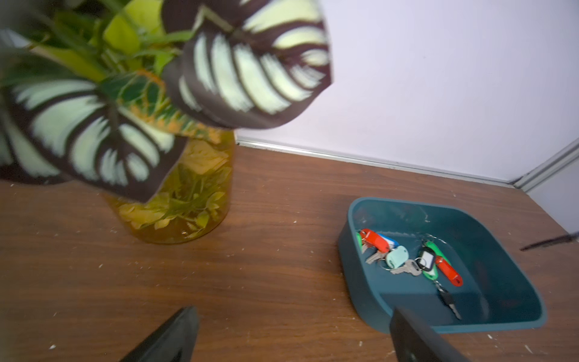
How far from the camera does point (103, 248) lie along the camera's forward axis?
23.5 centimetres

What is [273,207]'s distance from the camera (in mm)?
334

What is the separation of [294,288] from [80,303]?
0.725 feet

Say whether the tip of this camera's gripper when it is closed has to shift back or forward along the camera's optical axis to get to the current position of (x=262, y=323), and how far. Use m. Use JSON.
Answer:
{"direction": "forward", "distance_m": 0.131}

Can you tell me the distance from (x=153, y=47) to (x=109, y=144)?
0.139ft

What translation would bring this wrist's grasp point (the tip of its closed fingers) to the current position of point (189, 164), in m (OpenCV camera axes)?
(-0.096, -0.078, 0.099)

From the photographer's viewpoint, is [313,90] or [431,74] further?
[431,74]

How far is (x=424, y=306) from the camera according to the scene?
28.3cm

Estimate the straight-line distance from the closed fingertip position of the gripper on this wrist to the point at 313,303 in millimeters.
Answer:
177

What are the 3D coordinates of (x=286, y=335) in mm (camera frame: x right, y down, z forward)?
(-4, 144, 224)

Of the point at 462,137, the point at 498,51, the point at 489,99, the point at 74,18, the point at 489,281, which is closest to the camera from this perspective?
the point at 74,18

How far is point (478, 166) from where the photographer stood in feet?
1.885

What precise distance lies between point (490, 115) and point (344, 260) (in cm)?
48.8

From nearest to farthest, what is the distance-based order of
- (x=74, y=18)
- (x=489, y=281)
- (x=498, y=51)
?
(x=74, y=18) → (x=489, y=281) → (x=498, y=51)

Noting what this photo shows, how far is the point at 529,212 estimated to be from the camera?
0.538 meters

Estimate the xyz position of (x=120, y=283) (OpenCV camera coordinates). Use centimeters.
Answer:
(-18.3, 8.8, 21.8)

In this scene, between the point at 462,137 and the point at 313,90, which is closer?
the point at 313,90

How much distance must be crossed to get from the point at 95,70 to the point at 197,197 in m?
0.151

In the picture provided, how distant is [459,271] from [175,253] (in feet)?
1.424

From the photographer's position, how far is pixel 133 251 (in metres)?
0.241

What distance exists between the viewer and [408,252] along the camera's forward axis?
33.5 centimetres

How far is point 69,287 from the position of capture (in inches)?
8.09

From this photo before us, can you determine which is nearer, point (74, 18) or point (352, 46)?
point (74, 18)

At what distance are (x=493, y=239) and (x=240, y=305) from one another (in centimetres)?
38.3

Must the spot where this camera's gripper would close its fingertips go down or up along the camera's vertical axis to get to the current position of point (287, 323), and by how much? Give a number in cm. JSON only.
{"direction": "down", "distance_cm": 8.6}

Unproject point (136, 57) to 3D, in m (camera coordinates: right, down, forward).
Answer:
(-0.067, -0.056, 0.088)

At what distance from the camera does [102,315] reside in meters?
0.198
